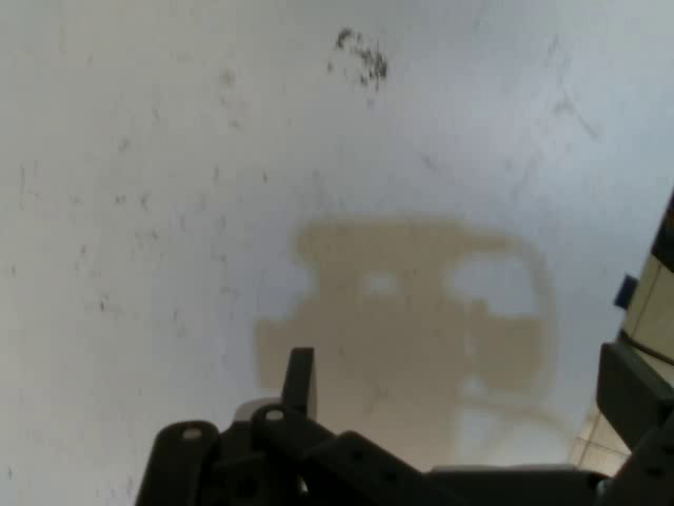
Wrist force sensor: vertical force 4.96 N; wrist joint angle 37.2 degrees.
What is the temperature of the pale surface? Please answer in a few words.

The photo cannot show that.

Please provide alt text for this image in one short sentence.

A black gripper casts a shadow on a scuffed, pale surface.

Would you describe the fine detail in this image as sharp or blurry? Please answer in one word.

Blurry

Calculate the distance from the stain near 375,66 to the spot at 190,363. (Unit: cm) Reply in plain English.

They're about 20.3 cm apart.

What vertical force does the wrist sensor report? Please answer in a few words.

It reports 4.96 N.

